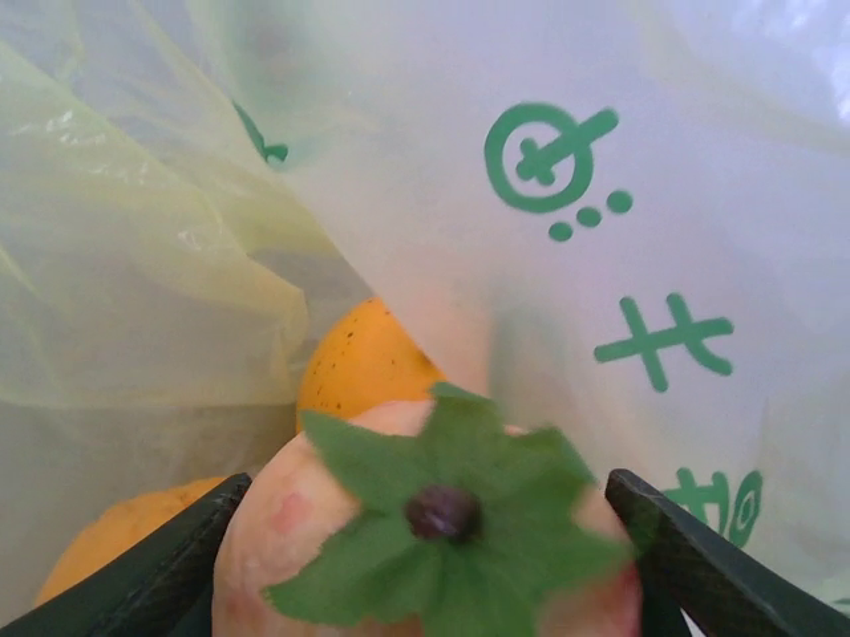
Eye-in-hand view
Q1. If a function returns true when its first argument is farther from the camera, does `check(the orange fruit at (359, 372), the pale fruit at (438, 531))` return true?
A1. Yes

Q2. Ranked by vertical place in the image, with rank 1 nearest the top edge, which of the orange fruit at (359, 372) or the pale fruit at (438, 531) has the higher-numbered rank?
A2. The pale fruit

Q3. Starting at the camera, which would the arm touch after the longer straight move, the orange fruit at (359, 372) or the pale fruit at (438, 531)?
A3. The orange fruit

